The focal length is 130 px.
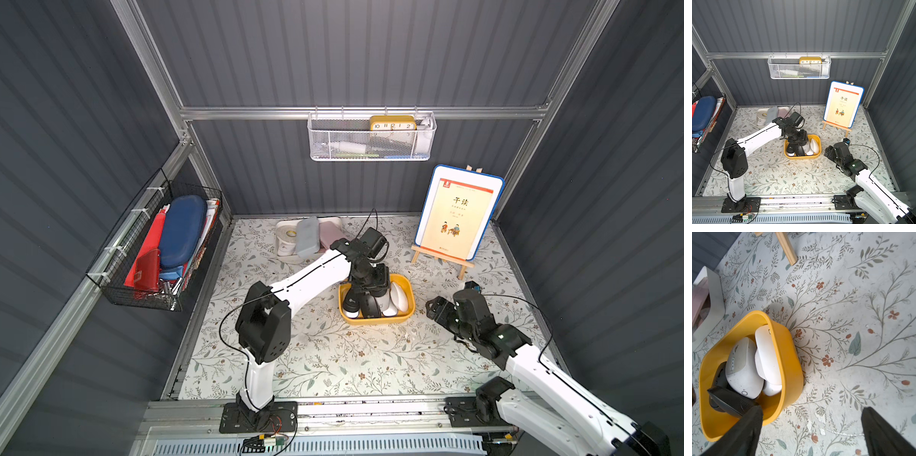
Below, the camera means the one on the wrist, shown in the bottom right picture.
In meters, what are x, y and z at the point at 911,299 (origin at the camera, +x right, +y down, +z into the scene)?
(0.137, -0.053, 0.150)

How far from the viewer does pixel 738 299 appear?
0.385 m

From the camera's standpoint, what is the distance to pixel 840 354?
0.195 metres

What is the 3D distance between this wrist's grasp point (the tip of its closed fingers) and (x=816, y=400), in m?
0.122

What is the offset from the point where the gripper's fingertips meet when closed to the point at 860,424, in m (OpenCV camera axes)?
(0.070, 0.055, 0.074)

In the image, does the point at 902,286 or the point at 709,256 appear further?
the point at 709,256

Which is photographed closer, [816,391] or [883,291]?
[883,291]

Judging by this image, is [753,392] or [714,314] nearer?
[753,392]

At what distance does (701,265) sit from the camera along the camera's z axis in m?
0.494

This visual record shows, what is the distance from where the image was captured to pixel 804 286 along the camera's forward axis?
0.251 meters

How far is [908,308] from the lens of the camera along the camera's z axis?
15.0 centimetres

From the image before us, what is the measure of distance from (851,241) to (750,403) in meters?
0.315

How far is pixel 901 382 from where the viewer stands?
0.484 ft

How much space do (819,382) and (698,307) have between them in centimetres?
35.4

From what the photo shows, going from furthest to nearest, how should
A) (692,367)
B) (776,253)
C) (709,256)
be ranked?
1. (692,367)
2. (709,256)
3. (776,253)

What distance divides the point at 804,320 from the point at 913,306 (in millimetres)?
166

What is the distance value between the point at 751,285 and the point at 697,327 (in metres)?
0.216

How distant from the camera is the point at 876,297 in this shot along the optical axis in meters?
0.173

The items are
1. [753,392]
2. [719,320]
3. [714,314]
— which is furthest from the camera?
[719,320]

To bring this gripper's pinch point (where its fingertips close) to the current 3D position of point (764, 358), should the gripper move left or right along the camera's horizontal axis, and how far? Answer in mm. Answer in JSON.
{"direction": "left", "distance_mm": 71}

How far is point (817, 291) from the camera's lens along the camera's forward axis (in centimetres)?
23.2

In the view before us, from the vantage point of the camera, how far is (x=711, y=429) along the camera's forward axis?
27.4 centimetres

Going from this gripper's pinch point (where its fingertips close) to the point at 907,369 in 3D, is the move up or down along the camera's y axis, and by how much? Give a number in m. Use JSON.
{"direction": "up", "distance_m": 0.020}

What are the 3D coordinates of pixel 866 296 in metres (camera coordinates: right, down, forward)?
(0.094, -0.067, 0.181)

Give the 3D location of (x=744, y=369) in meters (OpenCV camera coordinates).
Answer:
(-0.101, 0.041, 0.225)

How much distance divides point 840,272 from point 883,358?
14.7 cm

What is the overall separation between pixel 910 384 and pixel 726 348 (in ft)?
1.111
